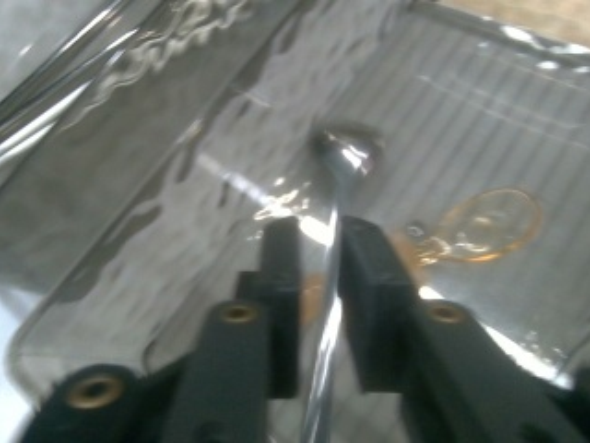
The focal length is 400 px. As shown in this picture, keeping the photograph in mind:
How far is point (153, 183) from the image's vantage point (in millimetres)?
139

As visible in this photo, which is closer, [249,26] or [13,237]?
[13,237]

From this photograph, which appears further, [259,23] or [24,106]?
[24,106]

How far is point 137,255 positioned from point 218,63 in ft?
0.368

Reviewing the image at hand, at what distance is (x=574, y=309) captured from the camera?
0.543 feet

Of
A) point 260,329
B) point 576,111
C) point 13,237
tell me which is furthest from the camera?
point 576,111

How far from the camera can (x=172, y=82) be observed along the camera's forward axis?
0.617 ft

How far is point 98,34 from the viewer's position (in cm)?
27.8

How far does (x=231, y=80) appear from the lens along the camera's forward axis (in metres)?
0.147

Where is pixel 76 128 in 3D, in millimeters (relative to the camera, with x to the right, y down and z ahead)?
(-88, -38, 159)

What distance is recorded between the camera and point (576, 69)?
203mm

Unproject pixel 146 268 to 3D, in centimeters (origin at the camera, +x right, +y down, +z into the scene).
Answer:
(-6.0, 1.9, 16.1)

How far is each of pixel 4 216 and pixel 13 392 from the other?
0.105 meters

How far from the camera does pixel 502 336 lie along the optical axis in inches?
6.57

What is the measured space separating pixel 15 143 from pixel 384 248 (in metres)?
0.265

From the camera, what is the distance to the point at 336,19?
0.601 feet

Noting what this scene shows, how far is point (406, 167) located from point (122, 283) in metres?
0.141
